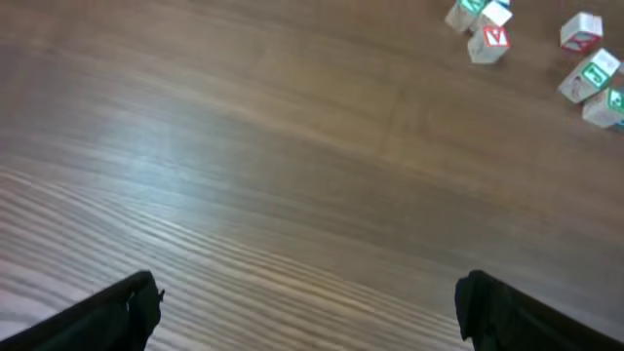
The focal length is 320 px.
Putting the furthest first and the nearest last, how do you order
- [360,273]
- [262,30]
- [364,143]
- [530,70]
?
[530,70]
[262,30]
[364,143]
[360,273]

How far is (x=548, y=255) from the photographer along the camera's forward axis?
32.1 centimetres

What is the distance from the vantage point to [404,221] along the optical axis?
1.027 ft

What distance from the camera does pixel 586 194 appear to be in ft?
1.148

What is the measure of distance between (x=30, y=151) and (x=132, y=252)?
0.453 feet

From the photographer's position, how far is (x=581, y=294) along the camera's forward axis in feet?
1.024

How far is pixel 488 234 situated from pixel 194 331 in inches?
11.49

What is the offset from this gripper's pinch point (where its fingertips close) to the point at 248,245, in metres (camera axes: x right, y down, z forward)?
(-0.058, 0.029, 0.193)

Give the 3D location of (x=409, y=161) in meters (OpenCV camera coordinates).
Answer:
(0.102, -0.016, 0.336)

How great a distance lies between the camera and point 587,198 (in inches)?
13.72

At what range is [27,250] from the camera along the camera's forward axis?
265 mm

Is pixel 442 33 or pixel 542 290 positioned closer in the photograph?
pixel 542 290

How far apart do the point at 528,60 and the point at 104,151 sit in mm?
502

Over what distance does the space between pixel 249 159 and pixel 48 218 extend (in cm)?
18.2

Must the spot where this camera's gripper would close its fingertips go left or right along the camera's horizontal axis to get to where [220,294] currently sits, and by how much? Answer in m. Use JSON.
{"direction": "left", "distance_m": 0.079}

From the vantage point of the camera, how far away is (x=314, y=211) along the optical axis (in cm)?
30.6

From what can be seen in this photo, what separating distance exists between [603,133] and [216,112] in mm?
454

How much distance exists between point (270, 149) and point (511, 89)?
303 millimetres

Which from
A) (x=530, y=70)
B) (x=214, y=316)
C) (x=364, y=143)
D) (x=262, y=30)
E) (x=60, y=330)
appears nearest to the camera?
(x=60, y=330)

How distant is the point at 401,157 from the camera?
33.6 cm

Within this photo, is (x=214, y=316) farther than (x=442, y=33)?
No

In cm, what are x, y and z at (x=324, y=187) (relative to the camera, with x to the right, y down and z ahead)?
(1.1, 1.1, 31.5)

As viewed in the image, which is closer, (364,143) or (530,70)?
(364,143)

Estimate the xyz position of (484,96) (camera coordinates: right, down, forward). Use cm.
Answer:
(20.4, -9.6, 37.5)

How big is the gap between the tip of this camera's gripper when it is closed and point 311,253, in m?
0.201

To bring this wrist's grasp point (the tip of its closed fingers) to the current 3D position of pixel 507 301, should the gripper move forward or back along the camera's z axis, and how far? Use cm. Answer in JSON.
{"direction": "back", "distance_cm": 1.9}

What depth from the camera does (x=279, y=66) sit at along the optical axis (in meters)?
0.353
